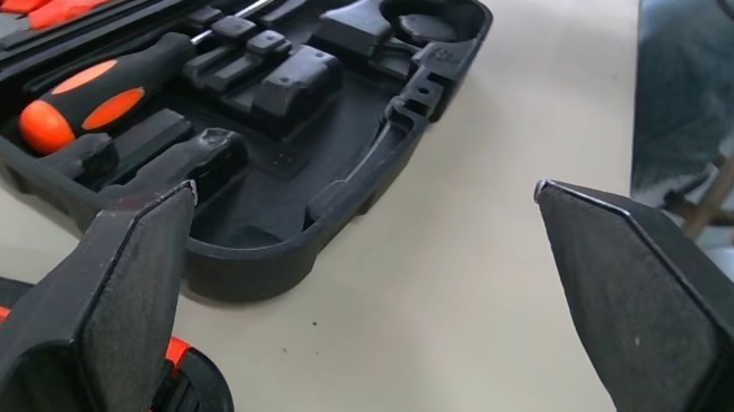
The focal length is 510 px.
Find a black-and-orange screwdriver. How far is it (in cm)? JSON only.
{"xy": [106, 92], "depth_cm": 19.8}
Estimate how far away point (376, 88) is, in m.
0.257
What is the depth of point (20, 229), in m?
0.174
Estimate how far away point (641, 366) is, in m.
0.070
